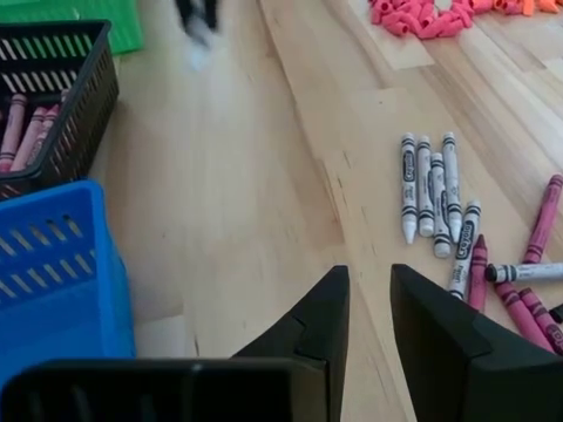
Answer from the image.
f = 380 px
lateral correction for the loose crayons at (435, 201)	right
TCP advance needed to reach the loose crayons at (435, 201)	5.0 inches
